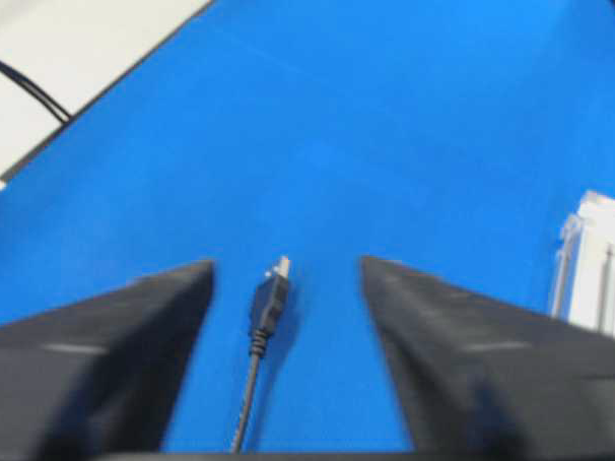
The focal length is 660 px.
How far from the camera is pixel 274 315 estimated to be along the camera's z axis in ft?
0.878

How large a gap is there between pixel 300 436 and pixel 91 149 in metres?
0.179

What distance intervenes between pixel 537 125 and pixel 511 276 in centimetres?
13.3

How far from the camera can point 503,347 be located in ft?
0.311

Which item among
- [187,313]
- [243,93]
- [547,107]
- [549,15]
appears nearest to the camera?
[187,313]

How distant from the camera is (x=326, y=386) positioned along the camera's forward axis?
0.267 metres

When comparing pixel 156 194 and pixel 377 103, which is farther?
pixel 377 103

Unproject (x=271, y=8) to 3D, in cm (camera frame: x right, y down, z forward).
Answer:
(-2.5, -15.1, 45.1)

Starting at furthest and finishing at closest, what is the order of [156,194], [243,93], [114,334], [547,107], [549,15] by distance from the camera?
[549,15]
[547,107]
[243,93]
[156,194]
[114,334]

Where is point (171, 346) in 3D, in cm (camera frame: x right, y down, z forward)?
(-2.7, 2.3, 13.1)

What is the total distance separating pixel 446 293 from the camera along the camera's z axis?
12.1 centimetres

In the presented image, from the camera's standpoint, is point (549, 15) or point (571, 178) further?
point (549, 15)

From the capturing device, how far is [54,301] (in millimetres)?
271

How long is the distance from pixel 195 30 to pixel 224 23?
0.072 feet

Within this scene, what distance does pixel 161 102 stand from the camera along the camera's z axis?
1.200 feet

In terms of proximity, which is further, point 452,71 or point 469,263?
point 452,71

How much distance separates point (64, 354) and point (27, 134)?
275mm

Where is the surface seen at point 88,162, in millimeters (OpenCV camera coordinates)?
(-108, -33, 325)

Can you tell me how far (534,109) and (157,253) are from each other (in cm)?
26.3

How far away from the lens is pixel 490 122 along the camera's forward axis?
406mm

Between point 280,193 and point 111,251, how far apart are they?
0.292 feet

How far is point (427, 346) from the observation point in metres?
0.114

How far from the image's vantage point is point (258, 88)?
15.30 inches
